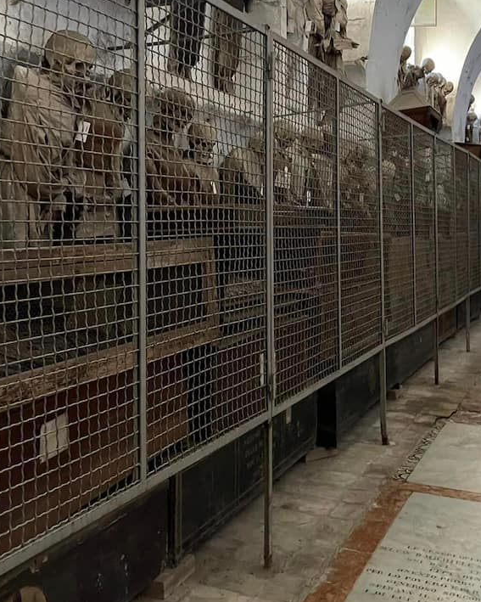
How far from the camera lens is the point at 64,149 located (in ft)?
6.32

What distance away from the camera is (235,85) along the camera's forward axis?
118 inches

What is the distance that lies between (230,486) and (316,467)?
1124mm

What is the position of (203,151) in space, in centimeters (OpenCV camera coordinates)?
(-14, -54, 284)

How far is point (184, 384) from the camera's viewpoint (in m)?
3.12

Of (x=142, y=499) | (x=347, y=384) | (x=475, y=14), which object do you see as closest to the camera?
(x=142, y=499)

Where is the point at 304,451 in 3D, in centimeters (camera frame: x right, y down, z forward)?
(38, 88, 485)

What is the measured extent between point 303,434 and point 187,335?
2.17m

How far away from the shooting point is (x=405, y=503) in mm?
4169

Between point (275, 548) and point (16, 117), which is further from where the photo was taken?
point (275, 548)

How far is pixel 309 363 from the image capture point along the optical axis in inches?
158

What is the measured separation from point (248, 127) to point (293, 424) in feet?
6.74

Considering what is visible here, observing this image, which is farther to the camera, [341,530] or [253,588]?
[341,530]

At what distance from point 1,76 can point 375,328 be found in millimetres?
3564

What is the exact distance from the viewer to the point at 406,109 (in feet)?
36.9

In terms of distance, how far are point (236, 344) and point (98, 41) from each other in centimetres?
143

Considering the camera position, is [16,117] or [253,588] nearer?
[16,117]

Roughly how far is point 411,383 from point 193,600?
15.0ft

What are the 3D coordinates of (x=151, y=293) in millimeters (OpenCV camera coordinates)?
(-354, -31, 3126)

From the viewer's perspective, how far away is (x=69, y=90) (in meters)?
1.96

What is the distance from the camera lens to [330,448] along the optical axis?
16.9 ft

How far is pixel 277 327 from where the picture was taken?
11.8 feet

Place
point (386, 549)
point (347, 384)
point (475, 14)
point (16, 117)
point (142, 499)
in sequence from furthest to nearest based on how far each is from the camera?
point (475, 14)
point (347, 384)
point (386, 549)
point (142, 499)
point (16, 117)
